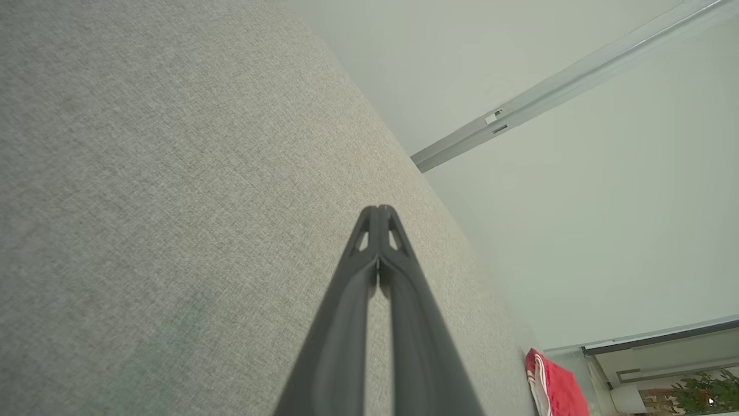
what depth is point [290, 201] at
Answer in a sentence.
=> It's 202 mm away.
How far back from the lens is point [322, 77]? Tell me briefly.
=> Depth: 311 mm.
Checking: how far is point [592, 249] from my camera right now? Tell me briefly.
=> Maybe 786 mm.
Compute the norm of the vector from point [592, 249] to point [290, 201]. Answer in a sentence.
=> It's about 914 mm.
